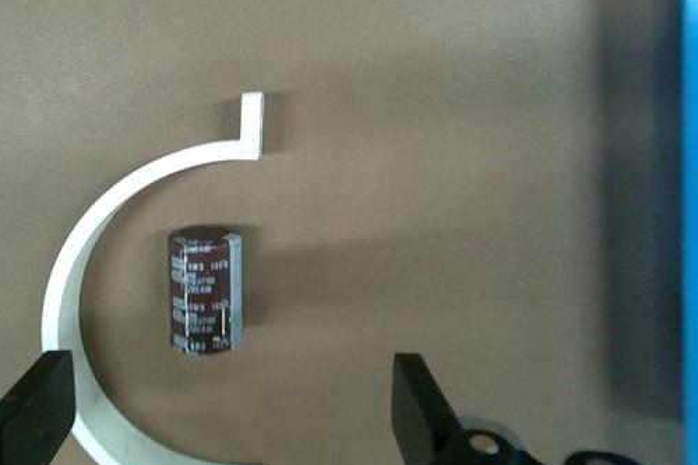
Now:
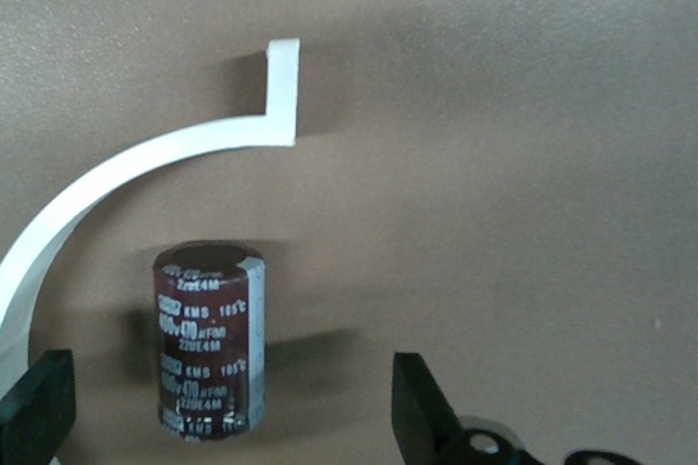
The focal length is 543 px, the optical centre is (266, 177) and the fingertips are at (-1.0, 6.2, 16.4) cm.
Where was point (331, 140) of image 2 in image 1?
[287, 155]
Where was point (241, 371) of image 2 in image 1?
[225, 308]
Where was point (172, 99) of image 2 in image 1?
[180, 128]
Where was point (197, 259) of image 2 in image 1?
[196, 233]
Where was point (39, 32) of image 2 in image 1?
[92, 84]
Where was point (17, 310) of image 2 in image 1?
[76, 274]
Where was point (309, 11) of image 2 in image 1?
[272, 70]
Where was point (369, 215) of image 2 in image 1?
[315, 206]
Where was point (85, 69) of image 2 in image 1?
[123, 108]
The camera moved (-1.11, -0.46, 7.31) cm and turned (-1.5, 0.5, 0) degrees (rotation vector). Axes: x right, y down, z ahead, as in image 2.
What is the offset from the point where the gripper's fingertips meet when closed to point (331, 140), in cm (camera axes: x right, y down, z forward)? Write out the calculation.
In image 1: (287, 155)
Lens distortion: small
With the camera's turn undone = (287, 155) rotated by (1.5, -0.5, 0) degrees = (282, 141)
Parallax in x = 282 - 331 = -49 px
Pixels from centre = 282 - 266 = 16 px
Depth = (focal length * move right - pixels from centre * move ahead) / parallax = (543 * (-1.11) - 16 * 7.31) / (-49) = (-602.73 - 116.96) / (-49) = -719.69 / (-49) = 14.7 cm
Right of the camera = (x - centre x) * depth / focal length = (331 - 266) * 14.7 / 543 = 1.8 cm
Down from the camera = (y - centre y) * depth / focal length = (140 - 177) * 14.7 / 543 = -1.0 cm
Offset = (right, down, depth) - fingertips = (1.8, -1.0, 14.7) - (-1.0, 6.2, 16.4) = (2.8, -7.2, -1.7) cm
Would closing now pinch that exact spot? no
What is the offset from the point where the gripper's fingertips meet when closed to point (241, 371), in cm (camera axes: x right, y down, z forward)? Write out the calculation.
In image 1: (225, 308)
Lens distortion: small
With the camera's turn undone = (225, 308) rotated by (1.5, -0.5, 0) degrees = (220, 293)
Parallax in y = 293 - 371 = -78 px
Pixels from centre = 293 - 177 = 116 px
Depth = (focal length * move down - pixels from centre * move ahead) / parallax = (543 * (-0.46) - 116 * 7.31) / (-78) = (-249.78 - 847.96) / (-78) = -1097.74 / (-78) = 14.1 cm
Right of the camera = (x - centre x) * depth / focal length = (241 - 266) * 14.1 / 543 = -0.6 cm
Down from the camera = (y - centre y) * depth / focal length = (371 - 177) * 14.1 / 543 = 5.0 cm
Offset = (right, down, depth) - fingertips = (-0.6, 5.0, 14.1) - (-1.0, 6.2, 16.4) = (0.4, -1.2, -2.3) cm
Would closing now pinch that exact spot? maybe
